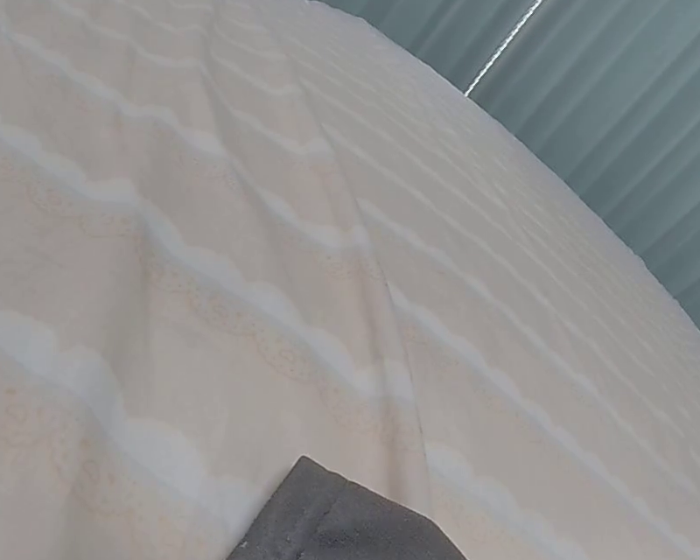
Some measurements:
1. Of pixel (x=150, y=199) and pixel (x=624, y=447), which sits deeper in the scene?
Pixel (x=624, y=447)
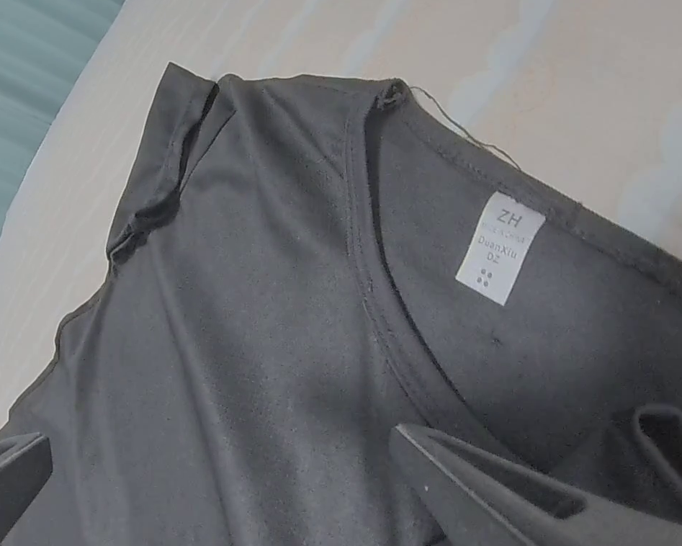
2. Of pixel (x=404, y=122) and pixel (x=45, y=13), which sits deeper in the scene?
Pixel (x=45, y=13)
